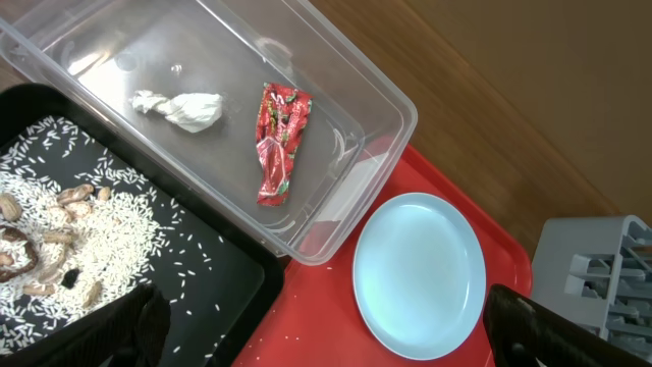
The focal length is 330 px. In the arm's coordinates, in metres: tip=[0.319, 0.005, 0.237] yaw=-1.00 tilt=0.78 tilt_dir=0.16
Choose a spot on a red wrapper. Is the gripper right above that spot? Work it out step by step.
Red wrapper: pixel (286, 105)
Where the gripper would land: (229, 275)
Gap right in the picture ≈ 0.045 m
Gap up in the picture ≈ 0.180 m
Picture right, in the arm's axes = (cos(yaw), sin(yaw)) = (cos(-1.00), sin(-1.00)) = (0.540, -0.841)
Picture up, in the arm's axes = (-sin(yaw), cos(yaw)) = (0.841, 0.540)
Move = gap right · picture right + gap up · picture up = 0.045 · (0.540, -0.841) + 0.180 · (0.841, 0.540) = (0.176, 0.059) m
New position = tip + move = (0.319, 0.005) + (0.176, 0.059) = (0.495, 0.064) m
Length of the move = √(0.176² + 0.059²) = 0.186 m
Lined up (within 0.02 m)? 0.186 ≥ 0.02, so no
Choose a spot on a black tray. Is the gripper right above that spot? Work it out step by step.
Black tray: pixel (240, 285)
Where the gripper would land: (229, 275)
Gap right in the picture ≈ 0.012 m
Gap up in the picture ≈ -0.010 m
Picture right, in the arm's axes = (cos(yaw), sin(yaw)) = (cos(-1.00), sin(-1.00)) = (0.540, -0.841)
Picture up, in the arm's axes = (-sin(yaw), cos(yaw)) = (0.841, 0.540)
Move = gap right · picture right + gap up · picture up = 0.012 · (0.540, -0.841) + (-0.010) · (0.841, 0.540) = (-0.002, -0.015) m
New position = tip + move = (0.319, 0.005) + (-0.002, -0.015) = (0.317, -0.010) m
Length of the move = √((-0.002)² + (-0.015)²) = 0.015 m
Lined up (within 0.02 m)? 0.015 < 0.02, so yes
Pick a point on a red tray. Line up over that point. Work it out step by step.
Red tray: pixel (313, 334)
Where the gripper would land: (229, 275)
Gap right in the picture ≈ 0.087 m
Gap up in the picture ≈ -0.058 m
Picture right, in the arm's axes = (cos(yaw), sin(yaw)) = (cos(-1.00), sin(-1.00)) = (0.540, -0.841)
Picture up, in the arm's axes = (-sin(yaw), cos(yaw)) = (0.841, 0.540)
Move = gap right · picture right + gap up · picture up = 0.087 · (0.540, -0.841) + (-0.058) · (0.841, 0.540) = (-0.002, -0.104) m
New position = tip + move = (0.319, 0.005) + (-0.002, -0.104) = (0.317, -0.099) m
Length of the move = √((-0.002)² + (-0.104)²) = 0.104 m
Lined up already (within 0.02 m)? 0.104 ≥ 0.02, so no
